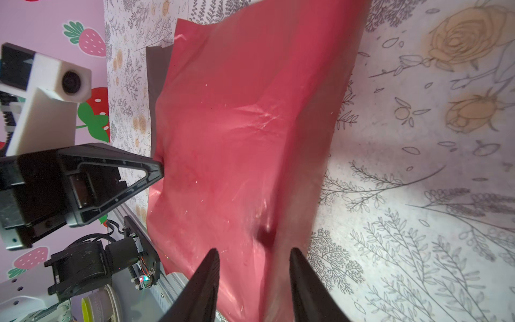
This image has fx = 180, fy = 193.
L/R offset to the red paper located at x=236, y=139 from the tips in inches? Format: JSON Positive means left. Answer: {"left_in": 0.4}
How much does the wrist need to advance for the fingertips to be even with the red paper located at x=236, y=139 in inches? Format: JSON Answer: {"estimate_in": 1.7}
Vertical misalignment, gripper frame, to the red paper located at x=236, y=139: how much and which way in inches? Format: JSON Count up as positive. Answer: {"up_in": 1.8}
